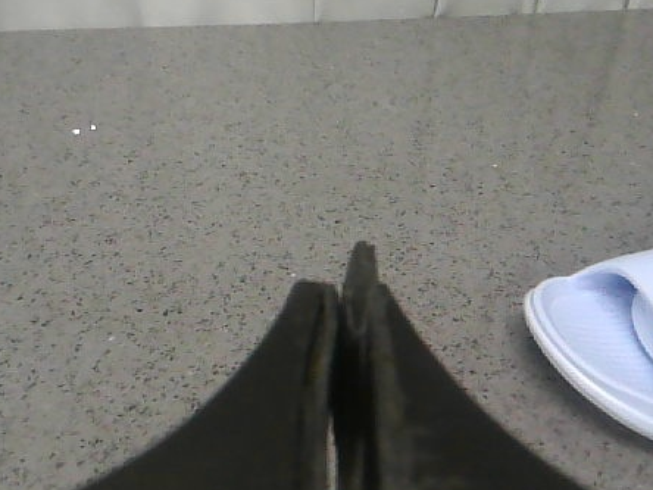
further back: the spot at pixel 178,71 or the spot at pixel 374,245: spot at pixel 178,71
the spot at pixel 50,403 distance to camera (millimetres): 345
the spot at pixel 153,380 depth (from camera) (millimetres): 353
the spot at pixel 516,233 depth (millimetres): 432
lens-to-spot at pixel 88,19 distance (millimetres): 657
